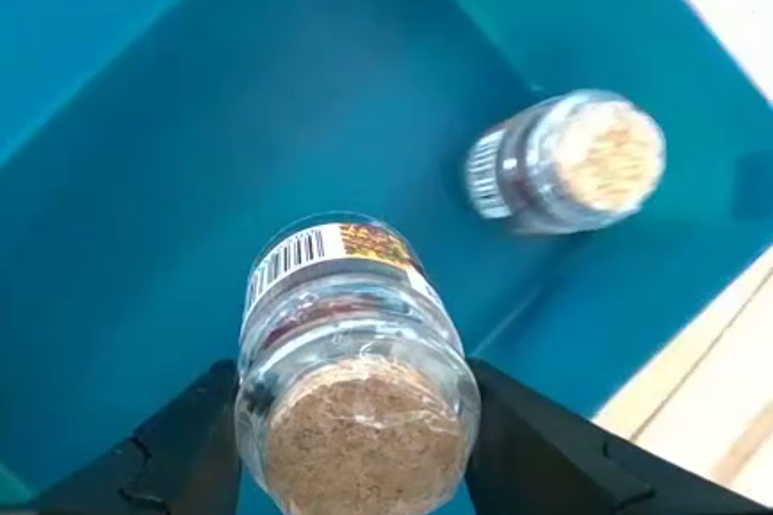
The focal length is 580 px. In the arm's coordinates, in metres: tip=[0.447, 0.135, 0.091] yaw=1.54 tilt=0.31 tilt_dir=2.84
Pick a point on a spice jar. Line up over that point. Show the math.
Spice jar: pixel (357, 400)
Where the gripper would land: (354, 384)
Offset right in the picture: about -0.004 m
Offset up in the picture: about 0.004 m
Picture right, in the arm's axes = (cos(yaw), sin(yaw)) = (cos(1.54), sin(1.54)) = (0.031, 1.000)
Picture up, in the arm's axes = (-sin(yaw), cos(yaw)) = (-1.000, 0.031)
Move = offset right * picture right + offset up * picture up = -0.004 * (0.031, 1.000) + 0.004 * (-1.000, 0.031) = (-0.004, -0.004) m
Goal = tip + move = (0.447, 0.135) + (-0.004, -0.004) = (0.443, 0.131) m
Distance to move = sqrt((-0.004)^2 + (-0.004)^2) = 0.006 m
Already lined up (within 0.02 m)? 0.006 < 0.02, so yes
